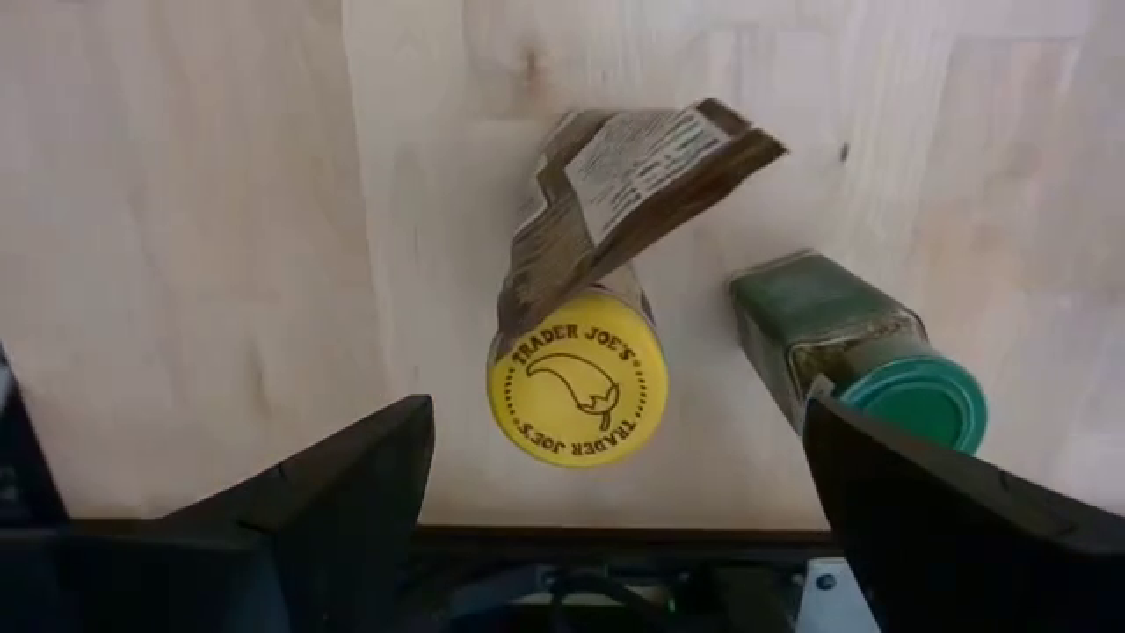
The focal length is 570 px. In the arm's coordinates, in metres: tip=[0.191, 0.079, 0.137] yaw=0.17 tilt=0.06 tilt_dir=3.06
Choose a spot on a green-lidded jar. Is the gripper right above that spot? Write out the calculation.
Green-lidded jar: at (827, 327)
Where the gripper would land: (617, 349)
Error right in the picture ≈ 0.067 m
Error up in the picture ≈ -0.010 m (measured parallel to the ground, though from here the point appears above the landing spot)
Picture right, in the arm's axes = (cos(yaw), sin(yaw)) = (cos(0.17), sin(0.17)) = (0.986, 0.169)
Picture up, in the arm's axes = (-sin(yaw), cos(yaw)) = (-0.169, 0.986)
Move = error right × picture right + error up × picture up = 0.067 × (0.986, 0.169) + (-0.010) × (-0.169, 0.986) = (0.068, 0.001) m
New position = tip + move = (0.191, 0.079) + (0.068, 0.001) = (0.259, 0.080) m
Distance to move = √(0.068² + 0.001²) = 0.068 m
Lined up (within 0.02 m)? 0.068 ≥ 0.02, so no
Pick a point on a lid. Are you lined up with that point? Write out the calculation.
Lid: at (580, 377)
Where the gripper would land: (617, 349)
Error right in the picture ≈ -0.009 m
Error up in the picture ≈ -0.009 m
Picture right, in the arm's axes = (cos(yaw), sin(yaw)) = (cos(0.17), sin(0.17)) = (0.986, 0.169)
Picture up, in the arm's axes = (-sin(yaw), cos(yaw)) = (-0.169, 0.986)
Move = error right × picture right + error up × picture up = -0.009 × (0.986, 0.169) + (-0.009) × (-0.169, 0.986) = (-0.007, -0.010) m
New position = tip + move = (0.191, 0.079) + (-0.007, -0.010) = (0.184, 0.069) m
Distance to move = √((-0.007)² + (-0.010)²) = 0.012 m
Lined up (within 0.02 m)? 0.012 < 0.02, so yes
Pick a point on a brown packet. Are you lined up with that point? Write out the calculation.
Brown packet: at (638, 166)
Where the gripper would land: (617, 349)
Error right in the picture ≈ 0.005 m
Error up in the picture ≈ 0.041 m
Picture right, in the arm's axes = (cos(yaw), sin(yaw)) = (cos(0.17), sin(0.17)) = (0.986, 0.169)
Picture up, in the arm's axes = (-sin(yaw), cos(yaw)) = (-0.169, 0.986)
Move = error right × picture right + error up × picture up = 0.005 × (0.986, 0.169) + 0.041 × (-0.169, 0.986) = (-0.002, 0.041) m
New position = tip + move = (0.191, 0.079) + (-0.002, 0.041) = (0.189, 0.120) m
Distance to move = √((-0.002)² + 0.041²) = 0.041 m
Lined up (within 0.02 m)? 0.041 ≥ 0.02, so no
